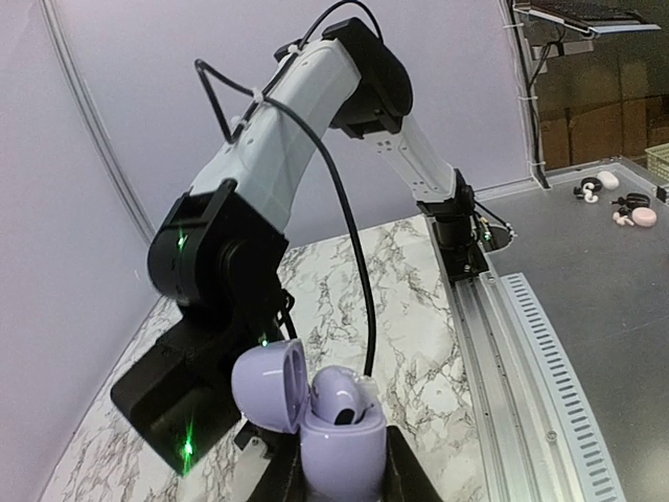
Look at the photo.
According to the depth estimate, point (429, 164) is 44.2 centimetres from the camera.
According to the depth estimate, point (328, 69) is 25.8 centimetres from the camera.
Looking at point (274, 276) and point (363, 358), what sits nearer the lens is point (274, 276).
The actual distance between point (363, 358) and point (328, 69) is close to 36.2 centimetres.
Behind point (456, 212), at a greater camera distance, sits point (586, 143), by 157.9 centimetres.
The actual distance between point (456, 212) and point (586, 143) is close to 243.3 centimetres.
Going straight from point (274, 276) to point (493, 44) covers 70.1 centimetres.
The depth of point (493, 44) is 59.7 centimetres.
